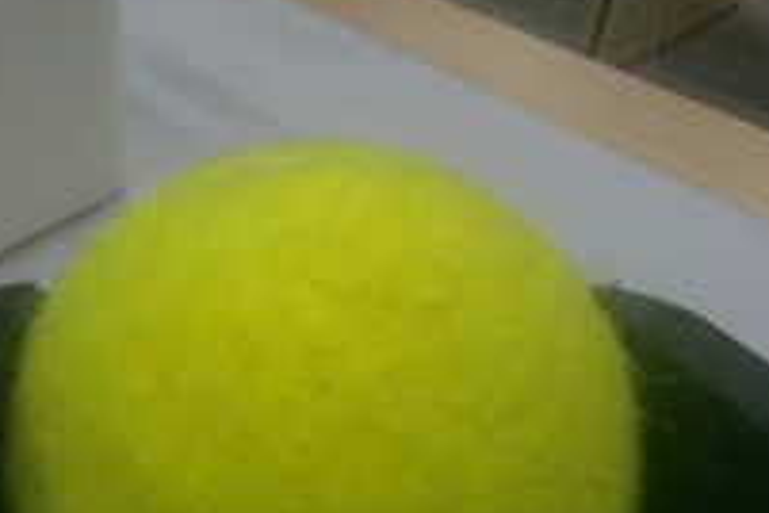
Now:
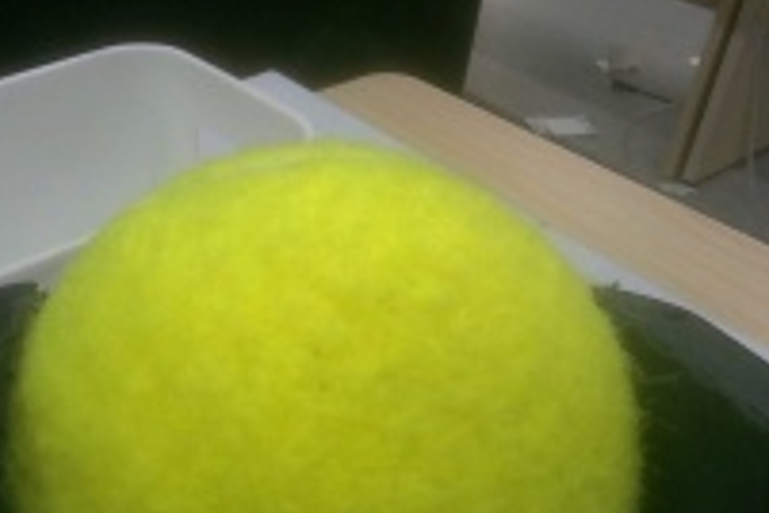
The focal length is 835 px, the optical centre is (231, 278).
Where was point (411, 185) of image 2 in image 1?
on the gripper
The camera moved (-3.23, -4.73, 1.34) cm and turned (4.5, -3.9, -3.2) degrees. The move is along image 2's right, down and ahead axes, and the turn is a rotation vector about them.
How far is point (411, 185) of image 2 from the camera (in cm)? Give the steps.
Match in image 1: it moves with the camera, so can't triangulate
Estimated depth: about 6.9 cm
